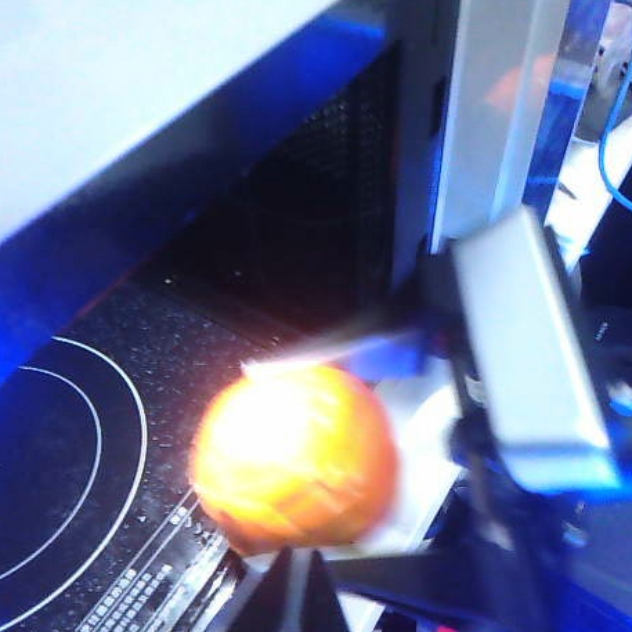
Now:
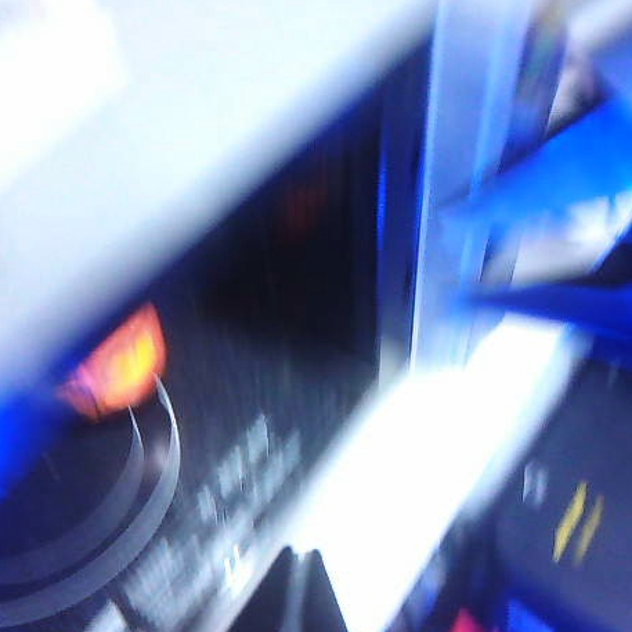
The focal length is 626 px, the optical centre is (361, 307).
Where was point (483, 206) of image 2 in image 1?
moved
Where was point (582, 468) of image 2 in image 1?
hidden
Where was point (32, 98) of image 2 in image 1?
out of view
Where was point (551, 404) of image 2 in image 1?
hidden
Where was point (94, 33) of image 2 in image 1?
out of view
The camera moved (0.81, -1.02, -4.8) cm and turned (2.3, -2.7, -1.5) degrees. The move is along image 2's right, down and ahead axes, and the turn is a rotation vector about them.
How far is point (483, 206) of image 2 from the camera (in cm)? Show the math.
Same point in image 1: it moved, so can't triangulate
Depth by eye ≈ 19.8 cm
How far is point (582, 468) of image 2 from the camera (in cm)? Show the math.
Same point in image 1: hidden, so can't triangulate
Depth by eye ≈ 67.2 cm
